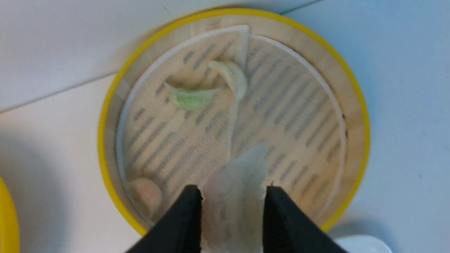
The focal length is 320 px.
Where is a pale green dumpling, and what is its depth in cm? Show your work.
Location: (191, 100)
Opposite edges: (168, 96), (211, 100)
Size in pixels = √((211 − 168)² + (100 − 96)²) = 43 px
True size ≈ 4.5 cm
Distance = focal length × true size ÷ size in pixels = 320 × 4.5 ÷ 43 = 33.5 cm
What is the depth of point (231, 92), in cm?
32.6
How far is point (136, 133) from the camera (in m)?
0.326
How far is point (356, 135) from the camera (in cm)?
31.4
